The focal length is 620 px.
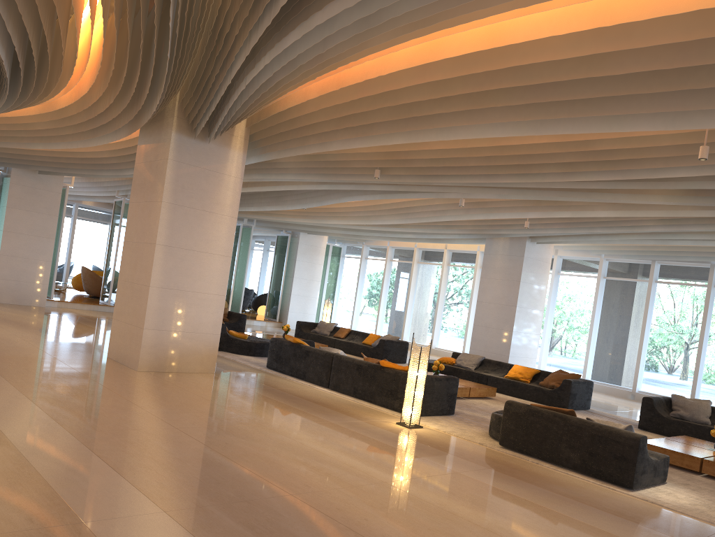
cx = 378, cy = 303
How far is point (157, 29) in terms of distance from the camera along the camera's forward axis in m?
5.71

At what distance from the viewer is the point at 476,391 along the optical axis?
11251 mm

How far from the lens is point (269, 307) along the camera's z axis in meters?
22.9

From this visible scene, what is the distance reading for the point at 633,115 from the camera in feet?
19.5

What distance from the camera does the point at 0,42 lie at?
6.37 m

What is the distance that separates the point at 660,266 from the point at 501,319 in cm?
418

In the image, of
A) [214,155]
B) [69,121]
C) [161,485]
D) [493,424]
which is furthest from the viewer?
[69,121]

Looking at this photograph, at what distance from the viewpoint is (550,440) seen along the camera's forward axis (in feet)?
22.8

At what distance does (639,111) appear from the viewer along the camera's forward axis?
18.5 feet

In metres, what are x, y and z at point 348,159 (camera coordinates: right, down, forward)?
(-0.50, -2.40, 10.23)

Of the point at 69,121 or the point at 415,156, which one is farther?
the point at 69,121

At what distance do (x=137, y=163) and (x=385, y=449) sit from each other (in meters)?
6.34

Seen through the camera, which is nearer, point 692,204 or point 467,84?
point 467,84

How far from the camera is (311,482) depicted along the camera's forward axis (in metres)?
5.05

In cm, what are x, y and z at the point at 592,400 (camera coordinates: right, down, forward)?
(484, 217, 1404)

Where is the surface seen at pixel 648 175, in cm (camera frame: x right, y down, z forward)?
(330, -158, 758)

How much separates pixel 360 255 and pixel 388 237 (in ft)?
12.6

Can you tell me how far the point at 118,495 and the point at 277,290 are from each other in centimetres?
1866

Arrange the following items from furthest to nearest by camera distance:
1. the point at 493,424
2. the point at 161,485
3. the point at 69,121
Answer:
the point at 69,121, the point at 493,424, the point at 161,485

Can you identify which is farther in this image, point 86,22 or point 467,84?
point 86,22

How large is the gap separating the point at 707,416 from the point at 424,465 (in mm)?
6468

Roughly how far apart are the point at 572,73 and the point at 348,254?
752 inches

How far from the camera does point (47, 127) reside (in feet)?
37.1
